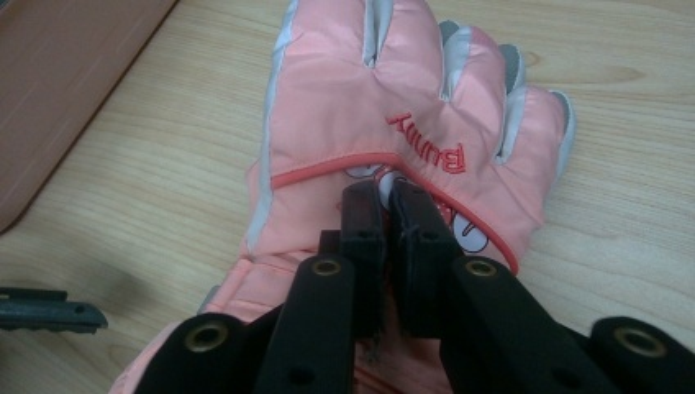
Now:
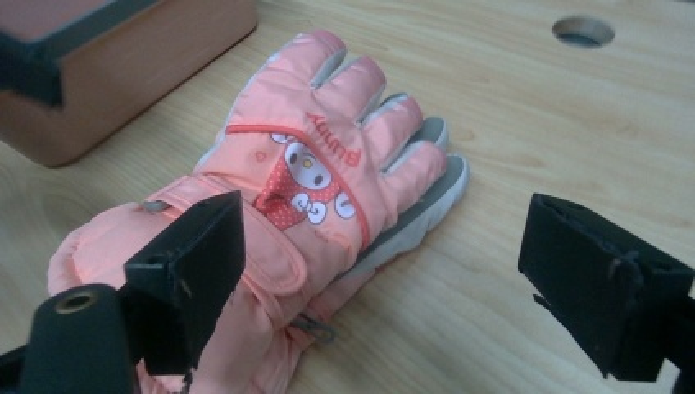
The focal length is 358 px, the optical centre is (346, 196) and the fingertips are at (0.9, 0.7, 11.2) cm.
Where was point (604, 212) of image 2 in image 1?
out of view
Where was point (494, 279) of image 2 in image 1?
[639, 242]
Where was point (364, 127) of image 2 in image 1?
[453, 98]
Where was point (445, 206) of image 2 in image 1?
[560, 166]
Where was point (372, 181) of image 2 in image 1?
[495, 179]
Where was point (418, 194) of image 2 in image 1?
[554, 169]
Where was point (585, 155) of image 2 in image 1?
[690, 47]
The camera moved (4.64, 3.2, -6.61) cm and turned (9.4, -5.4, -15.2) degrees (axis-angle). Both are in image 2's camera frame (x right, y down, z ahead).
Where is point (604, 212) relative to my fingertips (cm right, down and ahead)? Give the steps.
Same point in image 1: out of view, so can't triangulate
Estimated depth ≈ 21.8 cm
Right of the camera = (x − centre x) × depth ÷ focal length = (604 − 346) × 21.8 ÷ 358 = 15.7 cm
Down from the camera = (y − centre y) × depth ÷ focal length = (212 − 196) × 21.8 ÷ 358 = 1.0 cm
From the fingertips = (right, down, depth) − fingertips = (15.7, 1.0, 21.8) − (0.9, 0.7, 11.2) = (14.8, 0.3, 10.6) cm
Between the fingers? no
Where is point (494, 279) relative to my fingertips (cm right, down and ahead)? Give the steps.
Same point in image 1: (639, 242)
Lens distortion: small
Corrected for the turn = (639, 242) rotated by (-9.4, 5.4, 15.2) degrees = (685, 403)
Parallax in x = 685 − 494 = 191 px
Pixels from centre = 685 − 346 = 339 px
Depth = (focal length × move right − pixels from centre × move ahead) ÷ parallax = (358 × 4.64 − 339 × (-6.61)) ÷ 191 = (1661.12 − (-2240.79)) ÷ 191 = 3901.91 ÷ 191 = 20.4 cm
Right of the camera = (x − centre x) × depth ÷ focal length = (494 − 346) × 20.4 ÷ 358 = 8.4 cm
Down from the camera = (y − centre y) × depth ÷ focal length = (279 − 196) × 20.4 ÷ 358 = 4.7 cm
From the fingertips = (right, down, depth) − fingertips = (8.4, 4.7, 20.4) − (0.9, 0.7, 11.2) = (7.5, 4.0, 9.2) cm
Between the fingers? no
